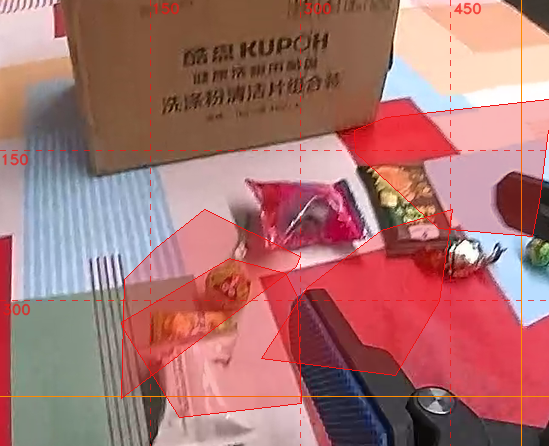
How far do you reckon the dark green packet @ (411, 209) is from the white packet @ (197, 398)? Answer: 19.3 cm
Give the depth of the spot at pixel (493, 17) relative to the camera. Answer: 62.5 cm
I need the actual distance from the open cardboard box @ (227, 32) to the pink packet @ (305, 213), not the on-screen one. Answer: 12.1 cm
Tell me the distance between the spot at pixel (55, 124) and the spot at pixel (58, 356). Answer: 21.7 cm
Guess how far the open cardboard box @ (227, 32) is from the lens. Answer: 30.9 cm
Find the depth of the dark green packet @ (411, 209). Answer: 34.8 cm
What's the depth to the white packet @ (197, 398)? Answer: 23.1 cm
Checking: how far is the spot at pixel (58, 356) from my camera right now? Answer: 25.9 cm
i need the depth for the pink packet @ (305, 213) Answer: 32.4 cm
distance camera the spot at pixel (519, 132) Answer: 44.4 cm
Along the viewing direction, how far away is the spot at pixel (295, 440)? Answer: 24.6 cm
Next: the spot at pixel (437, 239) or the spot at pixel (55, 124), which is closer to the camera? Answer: the spot at pixel (437, 239)
